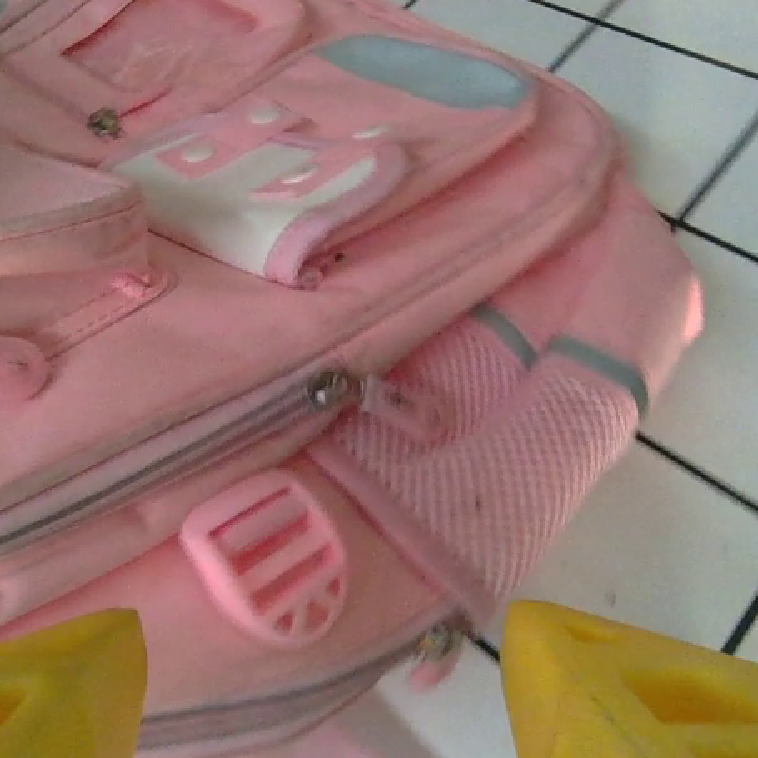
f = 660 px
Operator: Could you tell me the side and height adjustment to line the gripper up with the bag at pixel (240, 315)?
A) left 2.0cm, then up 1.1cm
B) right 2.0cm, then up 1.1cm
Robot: A) left 2.0cm, then up 1.1cm
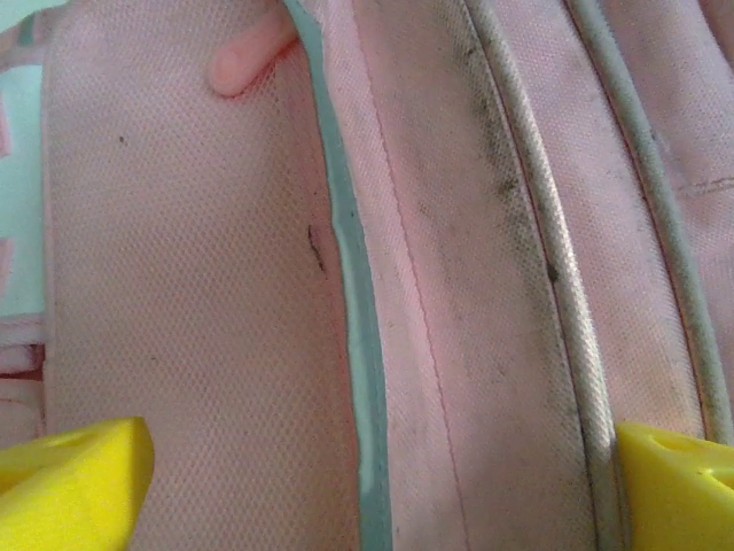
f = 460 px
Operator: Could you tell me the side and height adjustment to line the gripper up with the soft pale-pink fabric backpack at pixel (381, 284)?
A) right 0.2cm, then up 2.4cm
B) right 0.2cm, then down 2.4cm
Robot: A) right 0.2cm, then up 2.4cm
